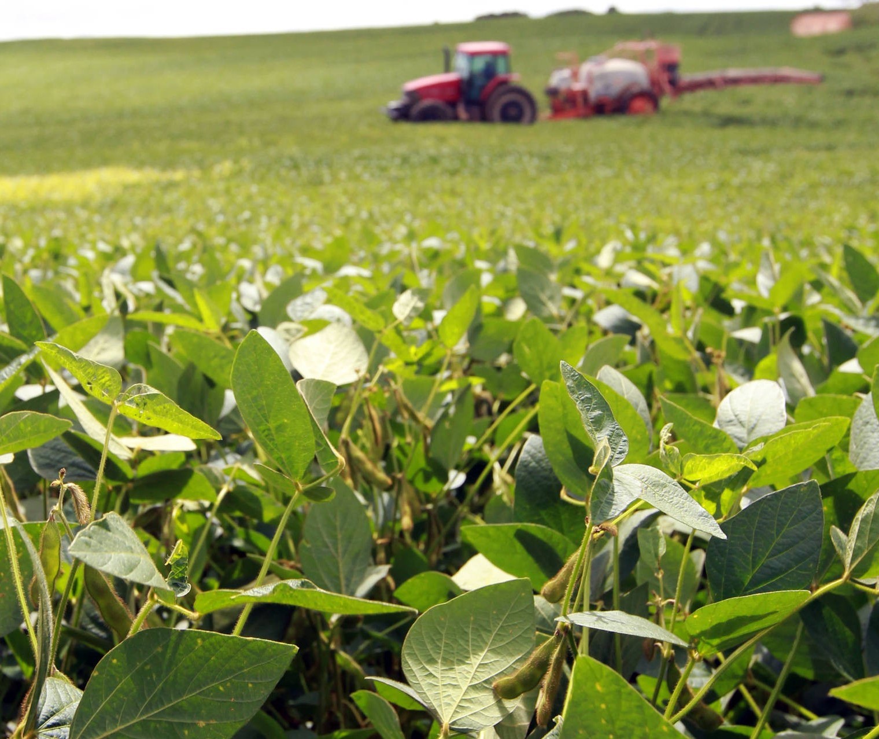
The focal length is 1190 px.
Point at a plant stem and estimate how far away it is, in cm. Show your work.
Pixel: (748, 647)
Edges: (669, 719), (843, 576)
Apparent size = sqrt((843 - 669)**2 + (719 - 576)**2) = 225 px
Actual size ~ 10.6 cm
Distance from the camera = focal length * actual size / apparent size = 1190 * 10.6 / 225 = 56.1 cm
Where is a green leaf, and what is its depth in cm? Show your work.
Pixel: (295, 599)
Edges: (197, 595), (413, 608)
Apparent size = sqrt((413 - 197)**2 + (608 - 595)**2) = 216 px
Actual size ~ 10.2 cm
Distance from the camera = focal length * actual size / apparent size = 1190 * 10.2 / 216 = 56.2 cm
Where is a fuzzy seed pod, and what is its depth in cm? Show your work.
Pixel: (551, 684)
Edges: (540, 725), (564, 639)
Apparent size = sqrt((564 - 540)**2 + (725 - 639)**2) = 89 px
Actual size ~ 4.2 cm
Distance from the camera = focal length * actual size / apparent size = 1190 * 4.2 / 89 = 56.2 cm
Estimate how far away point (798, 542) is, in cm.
56.6
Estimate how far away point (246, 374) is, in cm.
56.4
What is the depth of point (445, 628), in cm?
56.2
